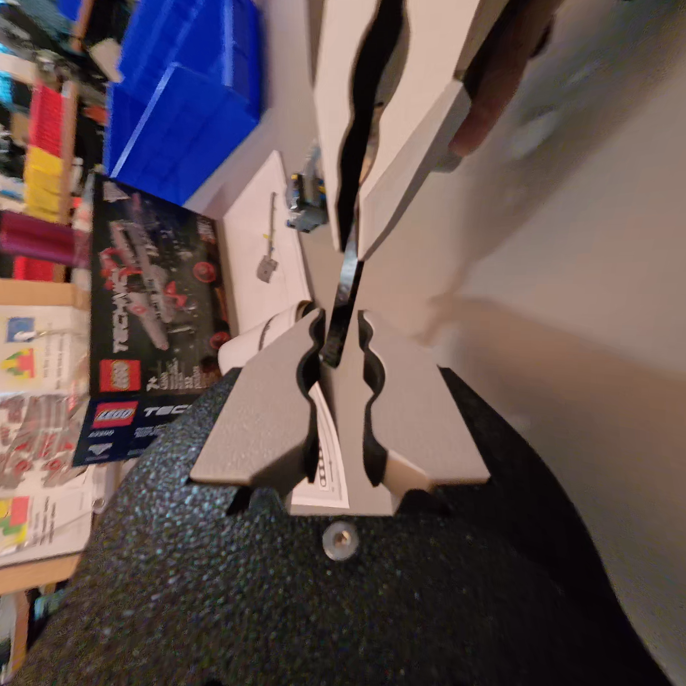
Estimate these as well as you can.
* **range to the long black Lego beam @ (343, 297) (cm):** 13.4
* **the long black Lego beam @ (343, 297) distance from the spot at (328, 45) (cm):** 9.6
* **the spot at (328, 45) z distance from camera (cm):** 11.1
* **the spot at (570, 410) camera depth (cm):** 15.1
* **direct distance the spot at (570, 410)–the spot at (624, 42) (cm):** 19.2
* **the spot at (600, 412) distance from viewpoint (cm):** 14.4
